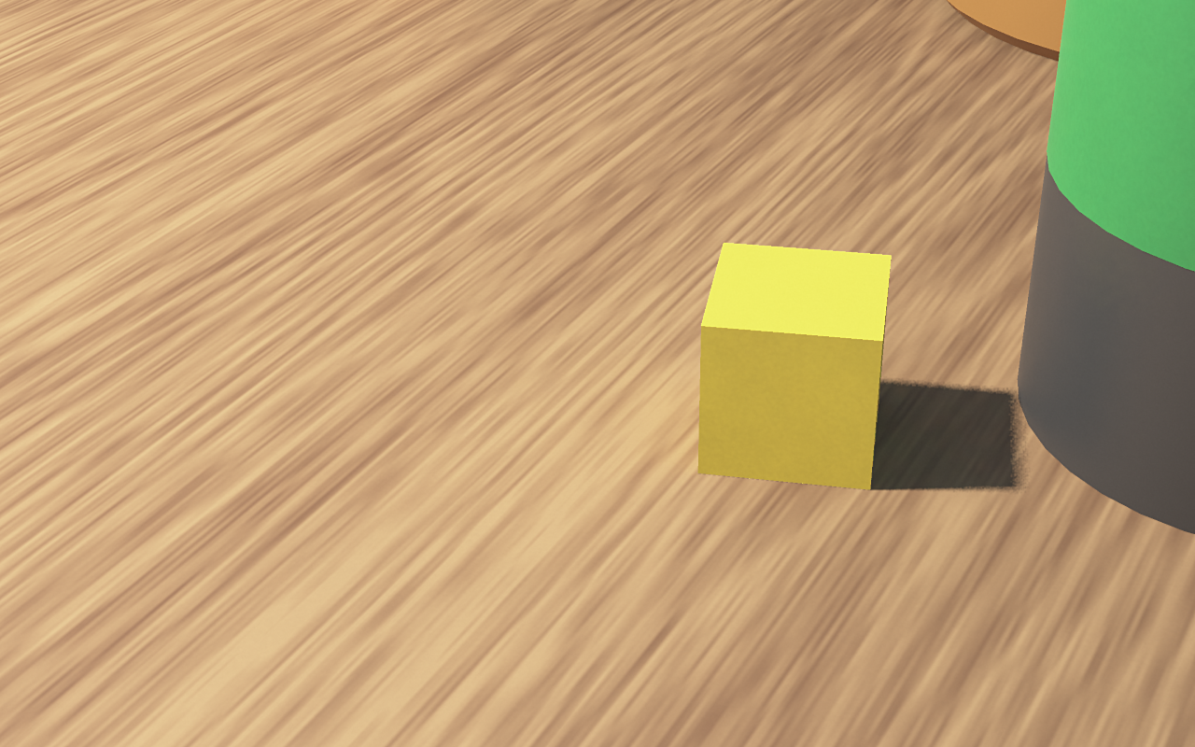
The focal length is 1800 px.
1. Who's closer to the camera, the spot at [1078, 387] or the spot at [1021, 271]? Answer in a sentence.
From the camera's viewpoint, the closer of the spot at [1078, 387] and the spot at [1021, 271] is the spot at [1078, 387].
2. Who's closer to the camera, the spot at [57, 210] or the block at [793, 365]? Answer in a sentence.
From the camera's viewpoint, the closer of the spot at [57, 210] and the block at [793, 365] is the block at [793, 365].
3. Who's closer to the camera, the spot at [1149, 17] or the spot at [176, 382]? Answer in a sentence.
From the camera's viewpoint, the closer of the spot at [1149, 17] and the spot at [176, 382] is the spot at [1149, 17].
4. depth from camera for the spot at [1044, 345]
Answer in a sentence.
In camera coordinates, the spot at [1044, 345] has a depth of 26.8 cm.
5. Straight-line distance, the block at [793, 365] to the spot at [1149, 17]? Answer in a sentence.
The estimated distance from the spot at [1149, 17] to the block at [793, 365] is 6.7 cm.
